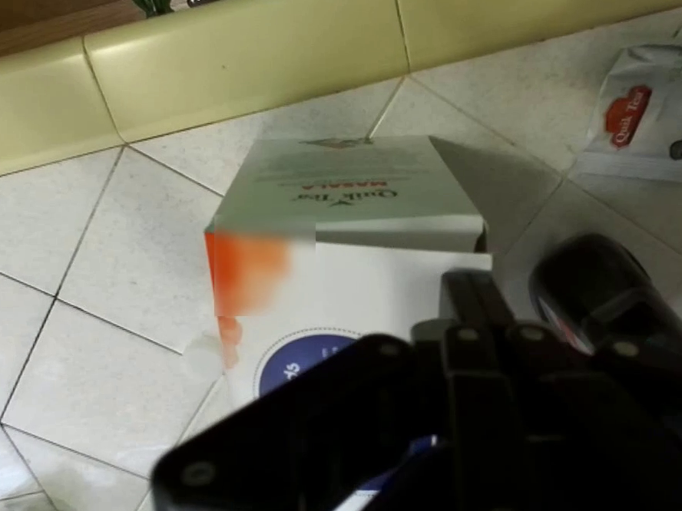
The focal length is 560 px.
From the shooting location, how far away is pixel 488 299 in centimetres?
14.8

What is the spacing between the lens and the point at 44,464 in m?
0.40

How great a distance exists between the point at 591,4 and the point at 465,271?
0.19m

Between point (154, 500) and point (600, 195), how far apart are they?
30.5 cm

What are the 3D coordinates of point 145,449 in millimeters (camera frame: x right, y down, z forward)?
(-135, 134, 395)

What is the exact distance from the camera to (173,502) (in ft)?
0.26

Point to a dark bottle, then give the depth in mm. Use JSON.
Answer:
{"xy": [610, 295], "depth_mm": 267}

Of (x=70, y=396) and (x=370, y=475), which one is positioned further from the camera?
(x=70, y=396)

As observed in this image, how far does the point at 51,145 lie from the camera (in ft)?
0.98

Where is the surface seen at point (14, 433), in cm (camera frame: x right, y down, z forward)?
(-21.8, 12.0, 38.7)

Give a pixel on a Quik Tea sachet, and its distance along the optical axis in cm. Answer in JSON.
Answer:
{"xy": [653, 117], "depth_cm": 29.3}

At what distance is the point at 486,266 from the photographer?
0.18m

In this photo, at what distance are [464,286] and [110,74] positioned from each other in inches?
8.69

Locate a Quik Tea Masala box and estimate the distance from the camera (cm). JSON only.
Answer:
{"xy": [337, 189], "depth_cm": 21.7}

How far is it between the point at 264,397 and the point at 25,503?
40.3cm

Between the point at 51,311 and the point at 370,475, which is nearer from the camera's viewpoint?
the point at 370,475

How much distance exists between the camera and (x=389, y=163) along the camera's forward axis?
249 millimetres

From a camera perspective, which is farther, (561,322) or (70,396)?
(70,396)

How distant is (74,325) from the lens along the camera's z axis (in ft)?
1.16

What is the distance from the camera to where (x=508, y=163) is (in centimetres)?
31.2
